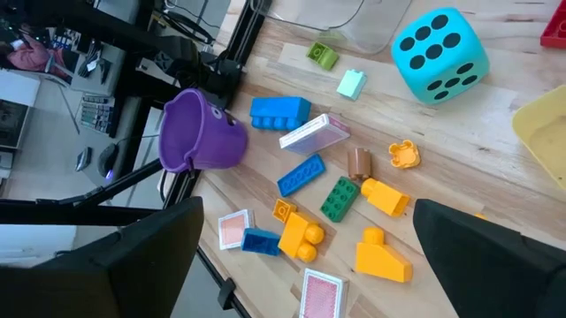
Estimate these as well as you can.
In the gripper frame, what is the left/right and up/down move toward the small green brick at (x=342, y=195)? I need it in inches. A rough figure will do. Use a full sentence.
Aligning the claw with the small green brick at (x=342, y=195) in the gripper's own frame takes 3 inches to the right and 6 inches down.
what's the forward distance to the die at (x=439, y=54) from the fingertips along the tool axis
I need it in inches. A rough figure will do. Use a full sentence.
Projected onto the approach axis, the distance from the fingertips to the die at (x=439, y=54) comes to 9 inches.
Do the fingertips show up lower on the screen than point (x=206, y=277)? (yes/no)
No.
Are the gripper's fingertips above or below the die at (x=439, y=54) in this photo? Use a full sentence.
In the photo, the gripper's fingertips are below the die at (x=439, y=54).
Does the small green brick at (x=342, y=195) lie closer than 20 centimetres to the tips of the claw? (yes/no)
no
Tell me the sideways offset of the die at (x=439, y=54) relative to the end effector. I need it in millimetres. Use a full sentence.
The arm's lateral step to align the jaws with the die at (x=439, y=54) is 159 millimetres to the right.
